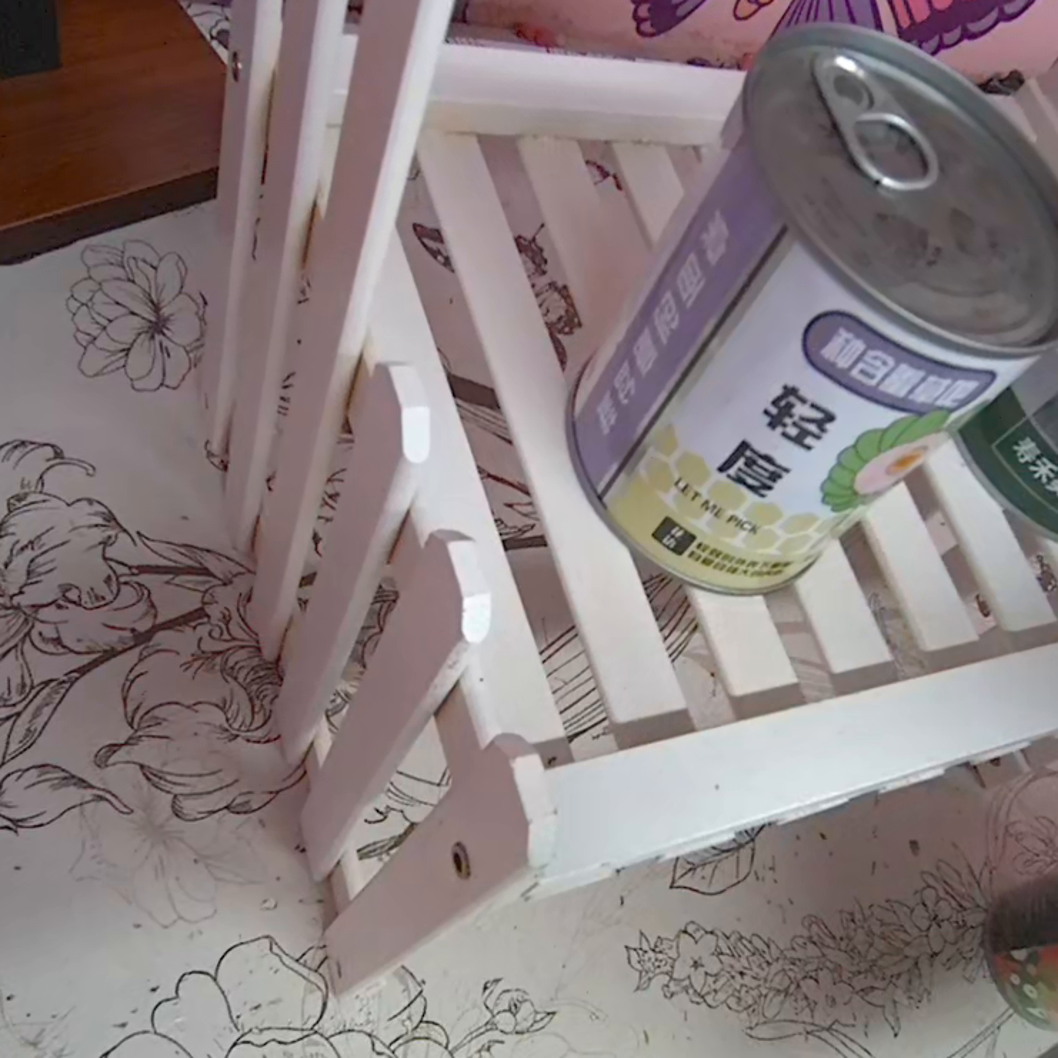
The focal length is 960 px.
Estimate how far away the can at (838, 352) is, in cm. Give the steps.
True span ≈ 6.4 cm
Edges: (691, 193), (930, 452)
Span in pixels = √((930 − 691)² + (452 − 193)²) = 352 px
Depth = focal length × true span / span in pixels = 960 × 6.4 / 352 = 17.5 cm
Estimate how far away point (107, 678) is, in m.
0.308
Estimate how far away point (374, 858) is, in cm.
31.4
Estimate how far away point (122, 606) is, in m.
0.319
